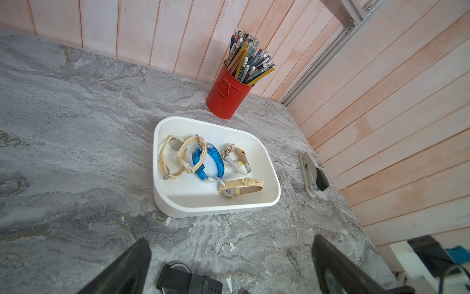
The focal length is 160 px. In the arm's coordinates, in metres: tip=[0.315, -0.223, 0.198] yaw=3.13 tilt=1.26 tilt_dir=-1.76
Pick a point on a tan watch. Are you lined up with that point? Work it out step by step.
Tan watch: at (243, 186)
Where the gripper would land if it went straight down: (163, 280)
Error right in the picture ~ 0.102 m
Error up in the picture ~ 0.137 m
Picture right, in the arm's axes = (cos(yaw), sin(yaw)) = (cos(3.13), sin(3.13)) = (-1.000, 0.012)
Picture up, in the arm's axes = (-sin(yaw), cos(yaw)) = (-0.012, -1.000)
Move = error right * picture right + error up * picture up = 0.102 * (-1.000, 0.012) + 0.137 * (-0.012, -1.000) = (-0.104, -0.136) m
New position = tip + move = (0.315, -0.223) + (-0.104, -0.136) = (0.211, -0.359) m
Length of the move = sqrt((-0.104)**2 + (-0.136)**2) = 0.171 m
Lined up (within 0.02 m)? 0.171 >= 0.02, so no
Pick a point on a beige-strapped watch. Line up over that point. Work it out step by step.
Beige-strapped watch: at (162, 163)
Where the gripper would land if it went straight down: (163, 280)
Error right in the picture ~ -0.046 m
Error up in the picture ~ 0.145 m
Picture right, in the arm's axes = (cos(yaw), sin(yaw)) = (cos(3.13), sin(3.13)) = (-1.000, 0.012)
Picture up, in the arm's axes = (-sin(yaw), cos(yaw)) = (-0.012, -1.000)
Move = error right * picture right + error up * picture up = -0.046 * (-1.000, 0.012) + 0.145 * (-0.012, -1.000) = (0.044, -0.146) m
New position = tip + move = (0.315, -0.223) + (0.044, -0.146) = (0.359, -0.369) m
Length of the move = sqrt(0.044**2 + (-0.146)**2) = 0.152 m
Lined up before the move (within 0.02 m)? 0.152 >= 0.02, so no
